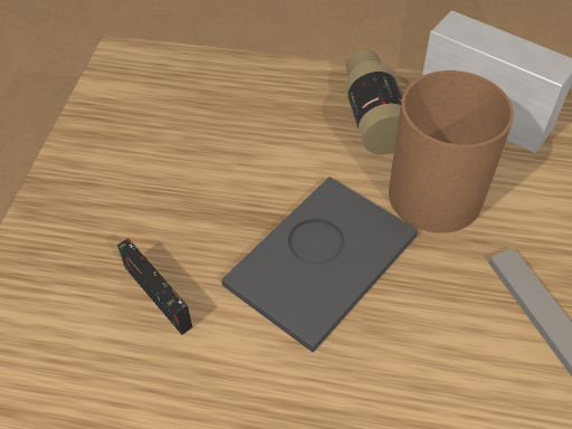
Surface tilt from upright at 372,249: 90 degrees
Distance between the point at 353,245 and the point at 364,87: 0.140 m
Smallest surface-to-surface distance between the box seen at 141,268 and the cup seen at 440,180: 0.178 m
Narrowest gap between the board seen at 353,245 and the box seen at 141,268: 0.036 m
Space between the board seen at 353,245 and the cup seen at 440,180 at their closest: 0.006 m
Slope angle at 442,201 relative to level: 89 degrees
